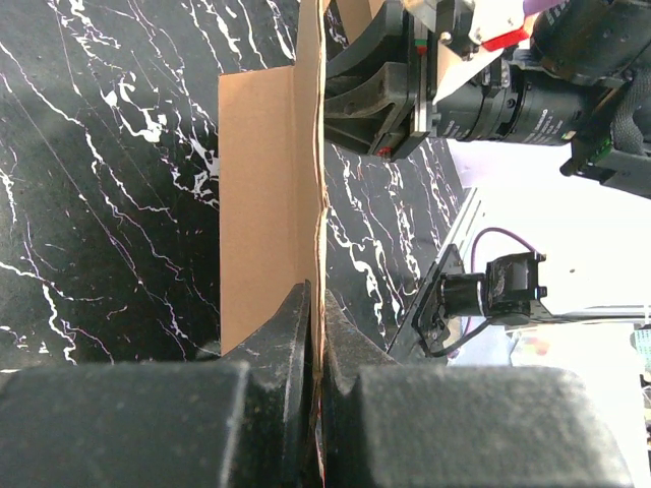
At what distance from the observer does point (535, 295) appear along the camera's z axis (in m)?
0.484

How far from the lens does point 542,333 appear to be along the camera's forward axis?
878mm

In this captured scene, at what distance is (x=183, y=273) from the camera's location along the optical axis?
0.269m

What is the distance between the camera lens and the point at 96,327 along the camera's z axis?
8.73 inches

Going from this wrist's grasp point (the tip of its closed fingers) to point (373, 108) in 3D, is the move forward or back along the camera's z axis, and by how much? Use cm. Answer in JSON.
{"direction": "forward", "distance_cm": 7.5}

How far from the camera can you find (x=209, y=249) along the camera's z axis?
287 mm

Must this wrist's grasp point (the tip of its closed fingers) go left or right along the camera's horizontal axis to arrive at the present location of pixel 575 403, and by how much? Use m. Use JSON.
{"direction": "right", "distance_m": 0.022}

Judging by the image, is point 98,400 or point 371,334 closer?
point 98,400

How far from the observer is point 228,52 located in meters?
0.323

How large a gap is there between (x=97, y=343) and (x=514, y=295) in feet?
1.517

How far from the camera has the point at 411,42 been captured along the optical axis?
217 mm

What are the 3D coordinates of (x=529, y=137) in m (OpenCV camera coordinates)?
(0.140, -0.072, 0.262)

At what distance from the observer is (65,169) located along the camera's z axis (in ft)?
0.718

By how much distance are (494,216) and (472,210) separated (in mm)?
70

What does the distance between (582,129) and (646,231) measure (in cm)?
57.2

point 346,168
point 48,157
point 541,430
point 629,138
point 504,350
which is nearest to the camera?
point 541,430

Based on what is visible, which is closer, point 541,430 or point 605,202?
point 541,430

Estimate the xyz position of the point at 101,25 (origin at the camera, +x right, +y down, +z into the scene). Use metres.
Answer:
(-0.134, -0.136, 0.243)

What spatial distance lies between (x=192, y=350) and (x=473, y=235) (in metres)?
0.627

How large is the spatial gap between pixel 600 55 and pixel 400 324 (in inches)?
13.70

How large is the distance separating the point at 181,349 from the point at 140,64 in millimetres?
190

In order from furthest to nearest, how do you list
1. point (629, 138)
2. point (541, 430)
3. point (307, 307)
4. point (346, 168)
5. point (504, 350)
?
point (504, 350)
point (346, 168)
point (629, 138)
point (307, 307)
point (541, 430)

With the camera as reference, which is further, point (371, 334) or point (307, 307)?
point (371, 334)

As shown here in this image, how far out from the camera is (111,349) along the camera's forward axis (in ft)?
0.743

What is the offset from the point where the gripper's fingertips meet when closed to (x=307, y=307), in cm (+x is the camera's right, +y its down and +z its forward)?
(-0.1, -0.1, -3.0)

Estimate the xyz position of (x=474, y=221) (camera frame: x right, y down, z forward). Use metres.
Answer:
(0.303, -0.049, 0.771)

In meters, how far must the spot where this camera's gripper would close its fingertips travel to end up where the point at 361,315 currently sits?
0.290
